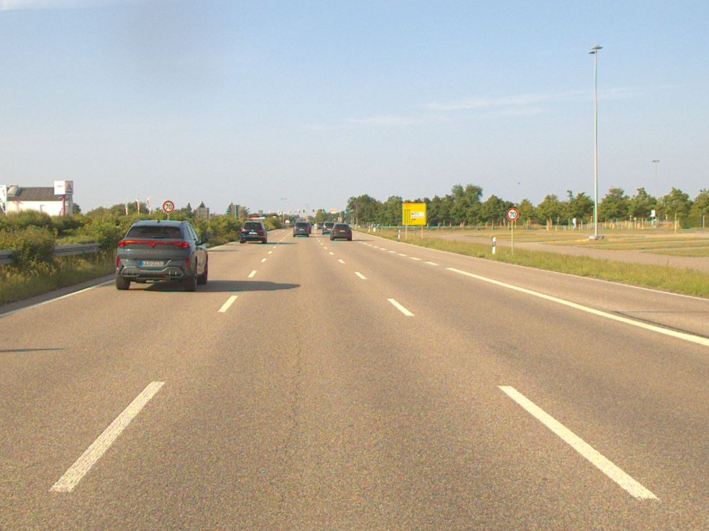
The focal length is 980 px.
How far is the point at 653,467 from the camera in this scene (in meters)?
6.36

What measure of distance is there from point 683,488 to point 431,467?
151cm

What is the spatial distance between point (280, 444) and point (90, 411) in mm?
2054

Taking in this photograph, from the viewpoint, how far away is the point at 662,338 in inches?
561

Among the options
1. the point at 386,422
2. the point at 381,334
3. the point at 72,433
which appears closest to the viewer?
the point at 72,433

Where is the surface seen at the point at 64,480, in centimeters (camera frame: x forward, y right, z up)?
(590, -173, -122)

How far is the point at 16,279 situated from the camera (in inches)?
829

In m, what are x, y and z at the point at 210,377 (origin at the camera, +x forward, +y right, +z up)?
(10.06, -1.47, -1.09)

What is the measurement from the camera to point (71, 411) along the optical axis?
26.3 feet

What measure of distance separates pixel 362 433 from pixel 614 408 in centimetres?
244

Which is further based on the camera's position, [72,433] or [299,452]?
[72,433]

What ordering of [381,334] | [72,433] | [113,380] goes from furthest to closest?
[381,334]
[113,380]
[72,433]

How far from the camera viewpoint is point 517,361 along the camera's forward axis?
37.9 ft

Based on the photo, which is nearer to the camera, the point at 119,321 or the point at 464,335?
the point at 464,335

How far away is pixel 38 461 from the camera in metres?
6.42

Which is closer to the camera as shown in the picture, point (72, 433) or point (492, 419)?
point (72, 433)

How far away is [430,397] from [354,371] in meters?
1.83

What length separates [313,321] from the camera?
16000 millimetres

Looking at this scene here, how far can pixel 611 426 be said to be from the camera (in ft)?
25.5

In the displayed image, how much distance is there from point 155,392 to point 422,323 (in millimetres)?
7535

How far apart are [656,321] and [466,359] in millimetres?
6759

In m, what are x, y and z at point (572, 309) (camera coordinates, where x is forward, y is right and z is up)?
(19.46, 4.27, -0.82)

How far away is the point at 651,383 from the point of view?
392 inches
